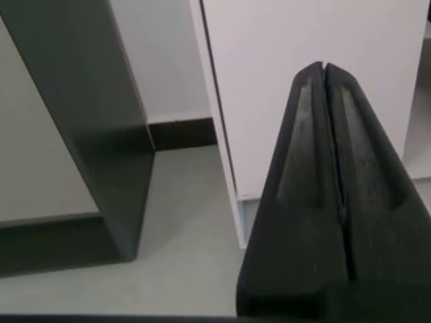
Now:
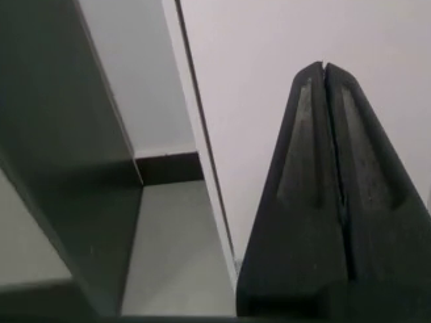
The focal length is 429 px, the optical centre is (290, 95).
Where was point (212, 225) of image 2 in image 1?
[217, 183]
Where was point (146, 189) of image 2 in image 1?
[158, 154]
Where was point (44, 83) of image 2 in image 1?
[76, 44]
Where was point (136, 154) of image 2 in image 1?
[148, 119]
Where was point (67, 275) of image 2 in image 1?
[95, 210]
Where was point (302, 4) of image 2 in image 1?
out of view
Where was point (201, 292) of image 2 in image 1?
[208, 237]
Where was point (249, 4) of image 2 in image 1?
out of view
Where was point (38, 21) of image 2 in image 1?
out of view
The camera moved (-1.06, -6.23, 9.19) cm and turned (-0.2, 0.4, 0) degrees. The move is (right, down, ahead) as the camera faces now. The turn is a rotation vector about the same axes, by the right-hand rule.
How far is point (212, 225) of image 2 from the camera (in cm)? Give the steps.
Match in image 1: (217, 183)
Lens distortion: small
With the camera's turn undone = (217, 183) rotated by (0.2, -0.4, 0) degrees = (214, 182)
Disparity in y = 182 − 225 = -43 px
Pixels from centre = 182 − 95 = 87 px
Depth = (focal length × move down − pixels from centre × move ahead) ÷ disparity = (429 × (-6.23) − 87 × 9.19) ÷ (-43) = (-2672.67 − 799.53) ÷ (-43) = -3472.2 ÷ (-43) = 80.7 cm
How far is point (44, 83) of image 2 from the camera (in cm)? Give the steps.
Match in image 1: (76, 44)
Lens distortion: small
With the camera's turn undone = (76, 44) rotated by (0.2, -0.4, 0) degrees = (72, 42)
Disparity in y = 42 − 83 = -41 px
Pixels from centre = 42 − 95 = -53 px
Depth = (focal length × move down − pixels from centre × move ahead) ÷ disparity = (429 × (-6.23) − (-53) × 9.19) ÷ (-41) = (-2672.67 − (-487.07)) ÷ (-41) = -2185.6 ÷ (-41) = 53.3 cm
